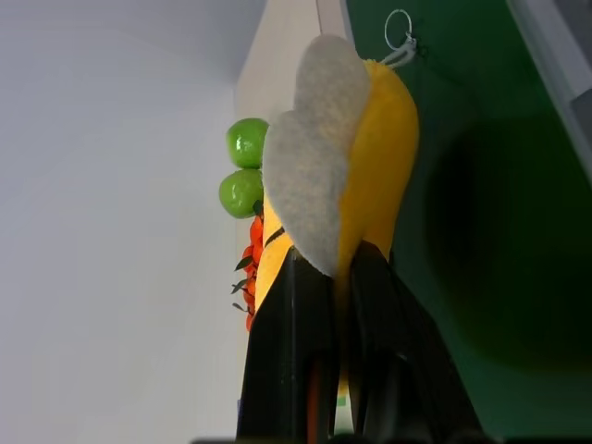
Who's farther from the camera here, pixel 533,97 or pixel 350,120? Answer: Pixel 533,97.
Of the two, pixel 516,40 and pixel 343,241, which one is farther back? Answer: Pixel 516,40.
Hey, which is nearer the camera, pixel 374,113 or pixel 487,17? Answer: Pixel 374,113.
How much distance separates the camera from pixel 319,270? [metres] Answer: Roughly 0.069 metres.
